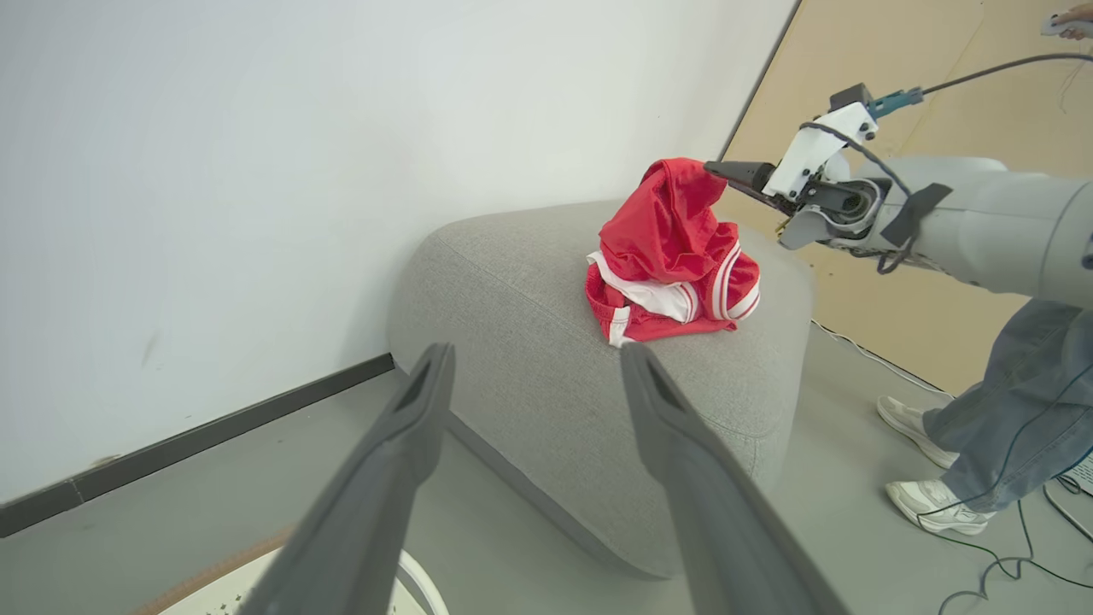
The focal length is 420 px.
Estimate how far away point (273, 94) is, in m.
0.394
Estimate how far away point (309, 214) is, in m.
0.488
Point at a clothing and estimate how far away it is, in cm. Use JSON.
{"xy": [673, 274], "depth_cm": 45.7}
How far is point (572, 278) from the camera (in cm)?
53.0
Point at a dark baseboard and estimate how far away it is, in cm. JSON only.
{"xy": [184, 442], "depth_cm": 50.3}
